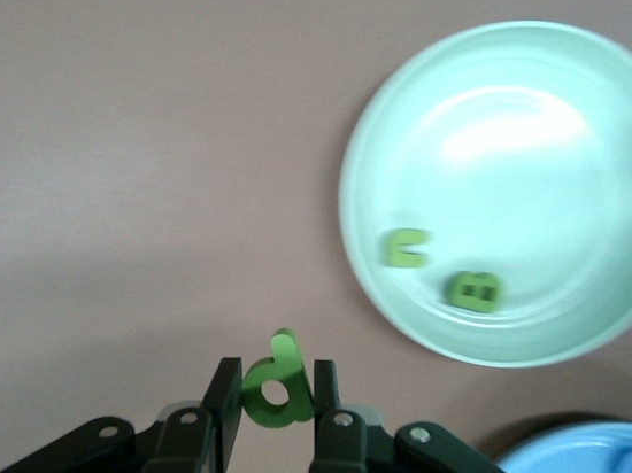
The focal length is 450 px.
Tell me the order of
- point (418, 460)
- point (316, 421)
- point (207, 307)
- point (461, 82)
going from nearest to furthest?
point (418, 460) < point (316, 421) < point (461, 82) < point (207, 307)

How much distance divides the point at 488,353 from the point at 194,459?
0.719 ft

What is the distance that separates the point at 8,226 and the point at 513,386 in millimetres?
350

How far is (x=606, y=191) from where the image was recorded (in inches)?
10.91

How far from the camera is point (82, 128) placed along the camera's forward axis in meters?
0.277

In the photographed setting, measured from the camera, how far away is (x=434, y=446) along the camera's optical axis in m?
0.107

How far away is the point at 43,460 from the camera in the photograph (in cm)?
10.1

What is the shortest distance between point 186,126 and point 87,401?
0.198 meters

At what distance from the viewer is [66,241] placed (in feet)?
0.939

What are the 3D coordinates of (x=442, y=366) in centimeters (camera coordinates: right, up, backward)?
(8.4, -8.6, -29.8)

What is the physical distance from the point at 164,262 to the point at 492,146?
0.220 metres

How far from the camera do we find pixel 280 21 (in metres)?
0.270

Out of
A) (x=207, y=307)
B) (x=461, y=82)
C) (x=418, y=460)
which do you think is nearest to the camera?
(x=418, y=460)

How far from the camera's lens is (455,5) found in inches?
10.58

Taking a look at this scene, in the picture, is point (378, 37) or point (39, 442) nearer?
point (378, 37)

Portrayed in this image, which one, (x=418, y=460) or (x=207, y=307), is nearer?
(x=418, y=460)

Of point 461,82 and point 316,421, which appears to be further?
point 461,82

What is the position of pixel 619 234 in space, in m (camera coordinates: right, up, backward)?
(0.188, 0.001, -0.278)

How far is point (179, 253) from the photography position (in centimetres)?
28.8

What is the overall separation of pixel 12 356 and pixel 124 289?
0.305ft

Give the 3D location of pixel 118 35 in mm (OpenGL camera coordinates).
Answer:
(-123, 126, -270)

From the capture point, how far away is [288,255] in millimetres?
288

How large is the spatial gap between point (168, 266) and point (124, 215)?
0.143 feet
